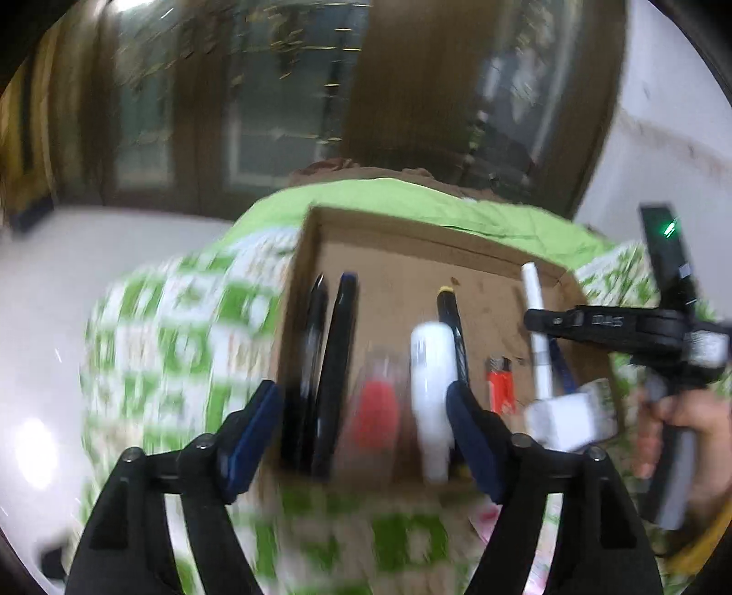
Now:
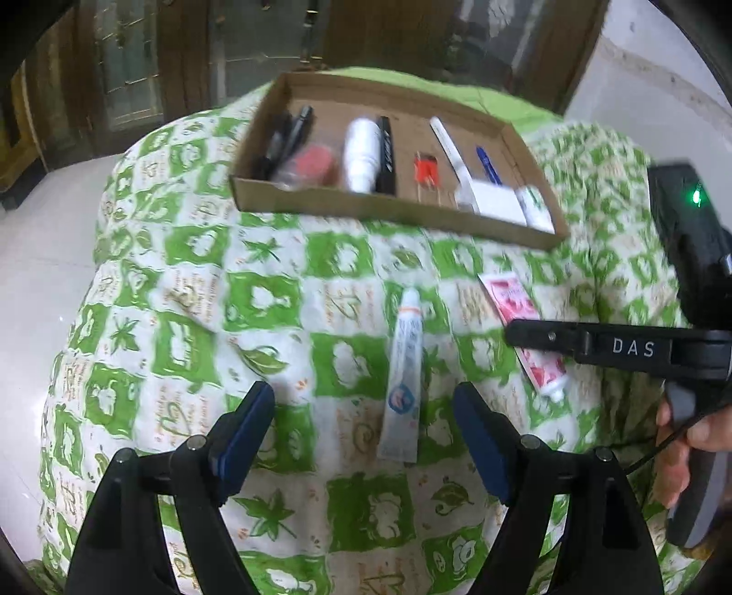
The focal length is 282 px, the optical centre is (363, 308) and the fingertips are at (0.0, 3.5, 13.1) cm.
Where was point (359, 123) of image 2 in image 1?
[431, 331]
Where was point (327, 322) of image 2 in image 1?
out of view
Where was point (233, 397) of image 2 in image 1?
out of view
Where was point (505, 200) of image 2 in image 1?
[579, 413]
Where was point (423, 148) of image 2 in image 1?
[493, 340]
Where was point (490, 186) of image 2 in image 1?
[568, 398]
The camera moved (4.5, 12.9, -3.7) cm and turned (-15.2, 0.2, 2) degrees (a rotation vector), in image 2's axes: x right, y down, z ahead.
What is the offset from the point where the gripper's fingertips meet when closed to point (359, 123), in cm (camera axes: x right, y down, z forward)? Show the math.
Same point in image 1: (431, 331)
Lens distortion: too large to triangulate
Estimated depth ≈ 20.7 cm
Right of the camera ≈ -0.3 cm
Down from the camera ≈ -16.1 cm
Offset = (right, down, depth) - fingertips = (-0.3, -16.1, 20.7) - (0.0, 3.5, 13.1) = (-0.3, -19.6, 7.6) cm
Would closing now pinch that exact spot? no
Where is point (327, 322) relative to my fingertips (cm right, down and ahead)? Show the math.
Same point in image 1: out of view, so can't triangulate
Estimated depth ≈ 15.3 cm
Right of the camera = (x - centre x) · depth / focal length = (327 - 363) · 15.3 / 282 = -2.0 cm
Down from the camera = (y - centre y) · depth / focal length = (322 - 308) · 15.3 / 282 = 0.8 cm
Offset = (right, down, depth) - fingertips = (-2.0, 0.8, 15.3) - (0.0, 3.5, 13.1) = (-2.0, -2.7, 2.2) cm
Would closing now pinch that exact spot? no
